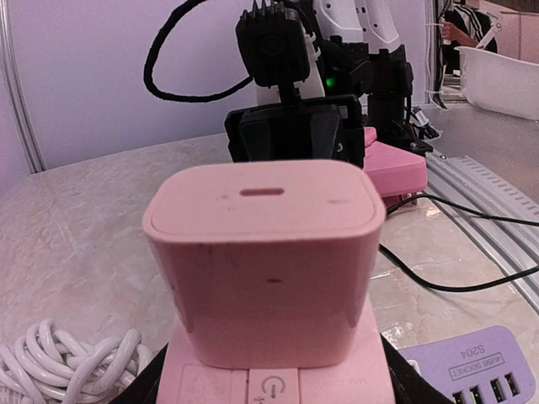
> What two moves in the plane normal to the approach direction would put the TCP in line with the pink charger at (x=264, y=247) (centimeters)? Roughly is fine. Say it as you would aloud.
zero centimetres to the left / six centimetres up
> Please say if the purple power strip is on the left or right of the tool.
right
> How far off is the pink charger at (x=264, y=247) from whoever took this picture (centimeters)? Roughly is fine. Say it as you would aloud.
four centimetres
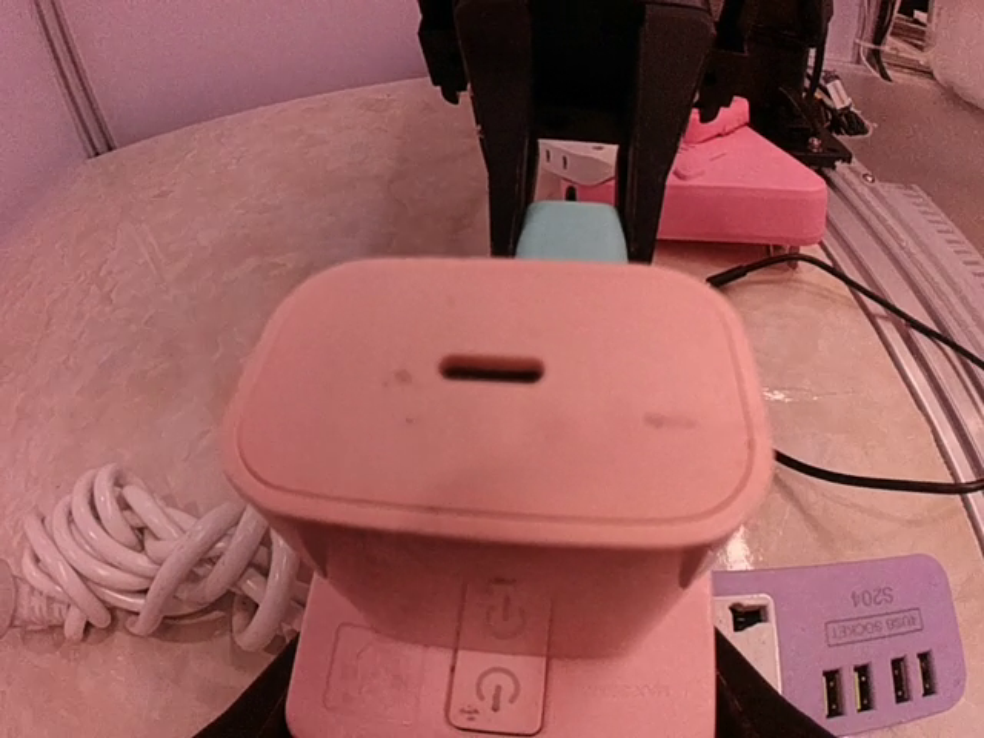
> What two moves in the plane normal to the approach direction would put the TCP in line with the purple power strip (centimeters)? Roughly is fine. Say it as you would aloud.
ten centimetres to the right / two centimetres down
> How far off is the pink charger at (x=508, y=454) from whoever took this picture (centimeters)? Roughly is fine. Say it as you would aloud.
five centimetres
